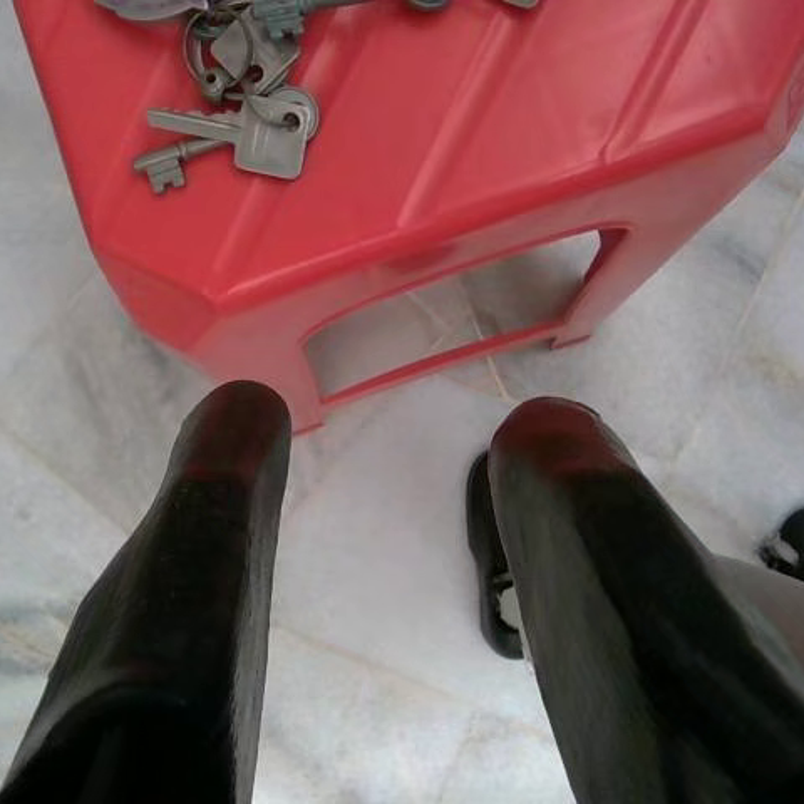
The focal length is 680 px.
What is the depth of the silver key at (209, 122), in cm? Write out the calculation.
Actual size ≈ 5.3 cm
Edges: (150, 110), (306, 143)
Size in the image = √((306 − 150)² + (143 − 110)²) = 159 px
Depth = focal length × actual size ÷ size in the image = 680 × 5.3 ÷ 159 = 22.7 cm
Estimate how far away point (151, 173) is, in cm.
22.1
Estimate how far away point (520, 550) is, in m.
0.094
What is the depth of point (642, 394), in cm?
62.6
